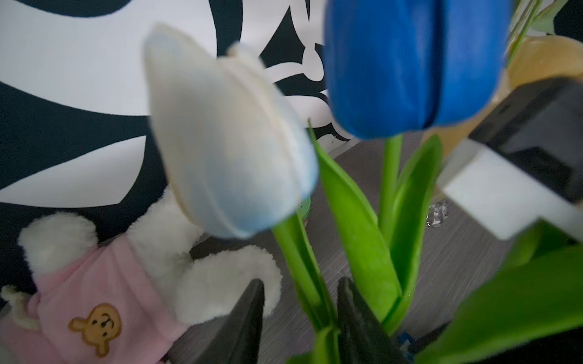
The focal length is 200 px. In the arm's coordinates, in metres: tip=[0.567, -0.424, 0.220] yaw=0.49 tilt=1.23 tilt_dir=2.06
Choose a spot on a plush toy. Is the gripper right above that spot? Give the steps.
Plush toy: pixel (122, 296)
Spot straight below the gripper: (297, 345)
Error right in the picture ≈ -0.159 m
Error up in the picture ≈ 0.025 m
Picture right, in the arm's axes = (cos(yaw), sin(yaw)) = (cos(0.49), sin(0.49)) = (0.882, 0.471)
Picture up, in the arm's axes = (-sin(yaw), cos(yaw)) = (-0.471, 0.882)
Move = error right · picture right + error up · picture up = -0.159 · (0.882, 0.471) + 0.025 · (-0.471, 0.882) = (-0.152, -0.053) m
Goal = tip + move = (0.567, -0.424) + (-0.152, -0.053) = (0.415, -0.477) m
Distance to move = √((-0.152)² + (-0.053)²) = 0.161 m
Lined up (within 0.02 m)? 0.161 ≥ 0.02, so no
